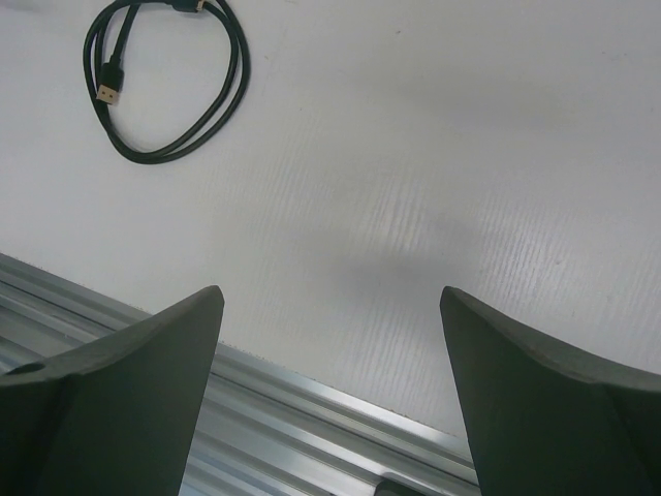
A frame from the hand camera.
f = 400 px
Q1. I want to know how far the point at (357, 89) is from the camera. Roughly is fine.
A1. 29 cm

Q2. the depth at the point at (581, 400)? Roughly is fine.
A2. 7 cm

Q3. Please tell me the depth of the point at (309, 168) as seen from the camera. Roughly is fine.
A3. 30 cm

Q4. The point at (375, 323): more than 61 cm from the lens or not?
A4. No

